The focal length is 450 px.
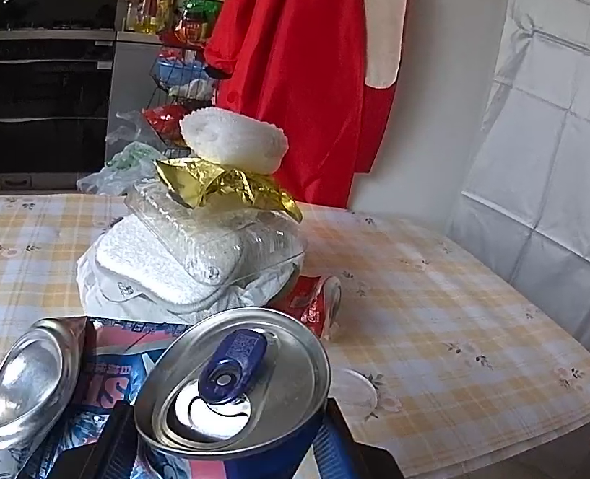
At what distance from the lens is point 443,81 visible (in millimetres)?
876

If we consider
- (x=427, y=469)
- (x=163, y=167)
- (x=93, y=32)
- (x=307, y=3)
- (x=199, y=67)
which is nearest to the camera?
(x=427, y=469)

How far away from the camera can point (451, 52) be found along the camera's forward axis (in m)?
0.85

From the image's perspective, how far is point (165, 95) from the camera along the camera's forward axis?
5.777 feet

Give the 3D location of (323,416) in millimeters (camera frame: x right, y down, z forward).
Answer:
(8, 45, 108)

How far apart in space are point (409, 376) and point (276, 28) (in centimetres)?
59.4

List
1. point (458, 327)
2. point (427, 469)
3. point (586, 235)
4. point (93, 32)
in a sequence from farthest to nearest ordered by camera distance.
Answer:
point (93, 32) → point (586, 235) → point (458, 327) → point (427, 469)

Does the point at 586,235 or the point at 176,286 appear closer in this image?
the point at 176,286

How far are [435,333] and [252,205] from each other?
1.030ft

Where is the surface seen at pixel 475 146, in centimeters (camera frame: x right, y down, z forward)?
(43.1, -22.6, 98.1)

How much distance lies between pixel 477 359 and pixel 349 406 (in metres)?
0.23

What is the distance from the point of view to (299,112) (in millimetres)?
779

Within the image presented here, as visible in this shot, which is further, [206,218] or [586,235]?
[586,235]

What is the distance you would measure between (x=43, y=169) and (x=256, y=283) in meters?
1.97

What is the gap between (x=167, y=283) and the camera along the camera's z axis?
0.36 meters

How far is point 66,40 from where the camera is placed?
167.9cm

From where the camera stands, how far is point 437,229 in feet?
3.46

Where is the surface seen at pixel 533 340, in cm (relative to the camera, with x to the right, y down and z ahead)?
(37.7, 14.2, 60.9)

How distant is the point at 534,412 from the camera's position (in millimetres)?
450

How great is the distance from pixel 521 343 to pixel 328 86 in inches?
20.93

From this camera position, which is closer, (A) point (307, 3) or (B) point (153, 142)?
(A) point (307, 3)

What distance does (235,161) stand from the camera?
402mm
